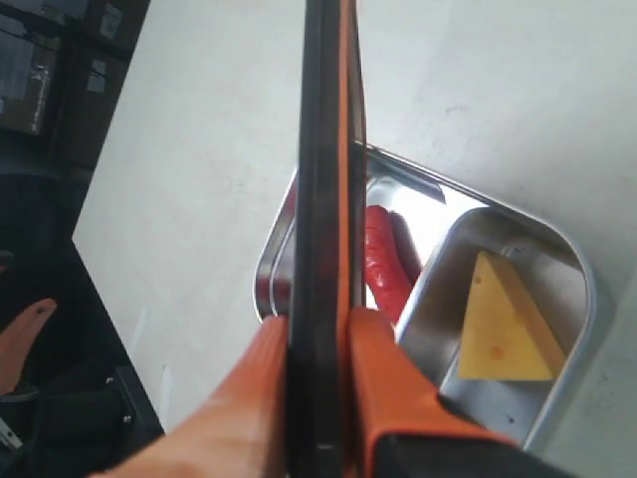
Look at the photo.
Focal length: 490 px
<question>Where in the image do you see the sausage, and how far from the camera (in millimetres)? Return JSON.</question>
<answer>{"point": [383, 261], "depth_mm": 331}</answer>
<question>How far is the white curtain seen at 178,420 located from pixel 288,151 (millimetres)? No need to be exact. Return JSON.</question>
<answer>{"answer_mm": null}</answer>
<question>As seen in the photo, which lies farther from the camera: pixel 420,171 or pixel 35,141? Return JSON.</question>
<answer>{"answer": "pixel 35,141"}</answer>
